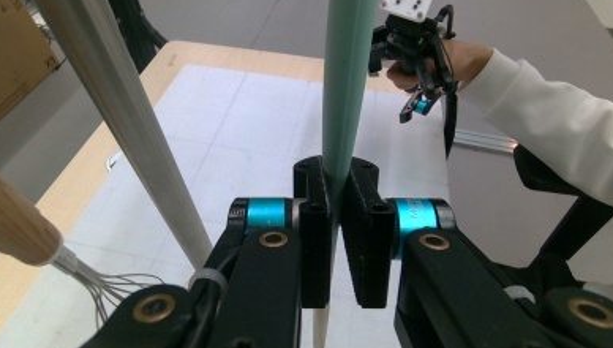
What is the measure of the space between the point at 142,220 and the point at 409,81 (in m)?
0.41

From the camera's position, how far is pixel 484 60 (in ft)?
1.52

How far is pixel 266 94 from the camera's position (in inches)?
24.62

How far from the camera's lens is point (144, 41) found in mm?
1357

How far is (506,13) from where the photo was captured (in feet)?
6.88

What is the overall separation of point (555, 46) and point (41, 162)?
255.0 centimetres

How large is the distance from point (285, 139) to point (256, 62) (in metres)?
0.24

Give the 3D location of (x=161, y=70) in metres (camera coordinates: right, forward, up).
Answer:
(-0.295, 0.684, 0.211)

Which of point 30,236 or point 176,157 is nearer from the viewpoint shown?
point 30,236

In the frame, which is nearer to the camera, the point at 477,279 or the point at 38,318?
the point at 477,279

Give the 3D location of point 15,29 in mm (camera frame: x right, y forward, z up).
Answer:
(-1243, 1404, 617)

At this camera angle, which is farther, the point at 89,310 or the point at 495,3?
the point at 495,3

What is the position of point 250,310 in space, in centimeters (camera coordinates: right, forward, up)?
(-0.9, 5.2, -2.1)

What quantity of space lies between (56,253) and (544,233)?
4.658 feet

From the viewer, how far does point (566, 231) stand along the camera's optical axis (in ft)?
2.00

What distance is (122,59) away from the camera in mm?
118

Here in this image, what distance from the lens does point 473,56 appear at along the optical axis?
18.06 inches

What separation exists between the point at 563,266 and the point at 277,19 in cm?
184.7

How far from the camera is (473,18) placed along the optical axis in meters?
2.05

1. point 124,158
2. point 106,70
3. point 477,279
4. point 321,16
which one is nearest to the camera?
point 477,279

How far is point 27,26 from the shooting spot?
1.46 m

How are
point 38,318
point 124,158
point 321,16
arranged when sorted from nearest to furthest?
point 38,318 < point 124,158 < point 321,16

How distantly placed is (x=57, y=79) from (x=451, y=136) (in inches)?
70.66
